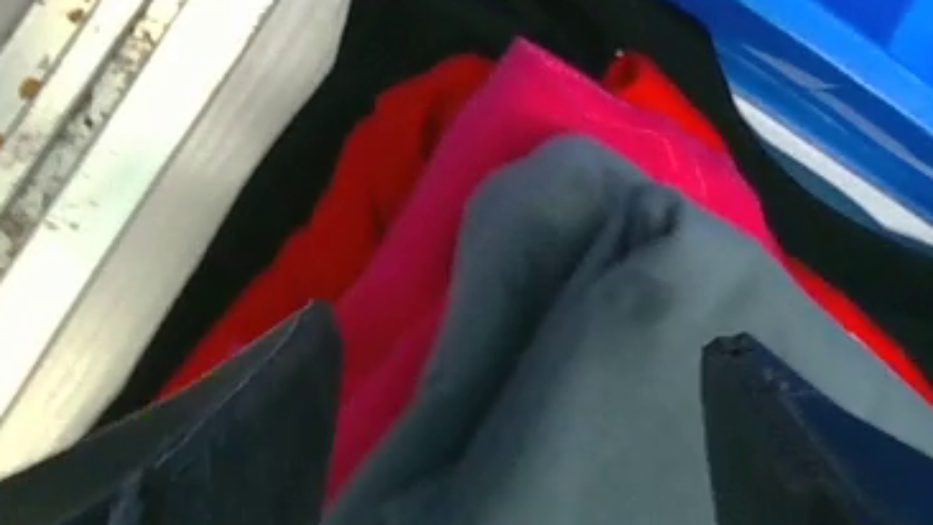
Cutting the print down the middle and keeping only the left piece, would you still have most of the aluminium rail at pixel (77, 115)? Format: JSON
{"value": "yes"}
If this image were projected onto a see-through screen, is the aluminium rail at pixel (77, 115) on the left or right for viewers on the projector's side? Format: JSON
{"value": "left"}
